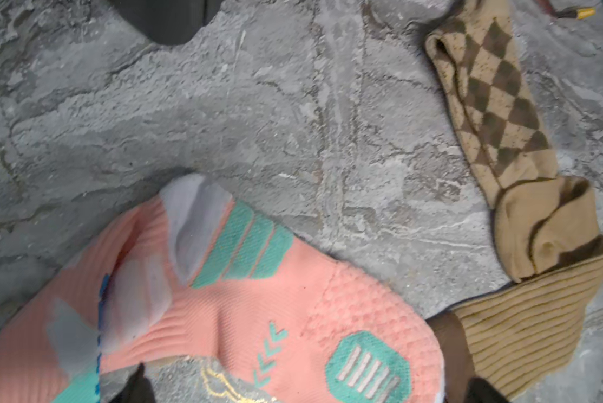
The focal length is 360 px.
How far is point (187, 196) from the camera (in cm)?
20.7
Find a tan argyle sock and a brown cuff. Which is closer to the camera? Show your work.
Tan argyle sock: pixel (497, 125), depth ≈ 28.8 cm
Brown cuff: pixel (446, 326), depth ≈ 25.1 cm
Comparison: 25.1 < 28.8
Closer to the camera: brown cuff
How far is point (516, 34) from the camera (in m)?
0.324
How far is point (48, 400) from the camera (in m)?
0.170
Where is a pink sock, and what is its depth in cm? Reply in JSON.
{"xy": [205, 281], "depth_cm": 20.0}
